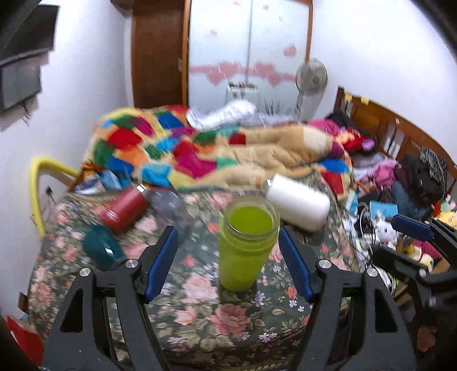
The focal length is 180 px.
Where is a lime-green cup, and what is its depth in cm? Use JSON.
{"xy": [246, 245], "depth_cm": 14.8}
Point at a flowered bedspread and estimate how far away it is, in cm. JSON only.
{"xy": [200, 320], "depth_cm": 20.7}
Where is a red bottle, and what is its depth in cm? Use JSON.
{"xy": [126, 210], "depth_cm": 31.2}
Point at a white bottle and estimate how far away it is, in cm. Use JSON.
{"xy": [297, 205], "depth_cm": 31.3}
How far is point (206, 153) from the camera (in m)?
0.725
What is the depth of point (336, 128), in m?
1.134
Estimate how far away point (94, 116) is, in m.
1.364
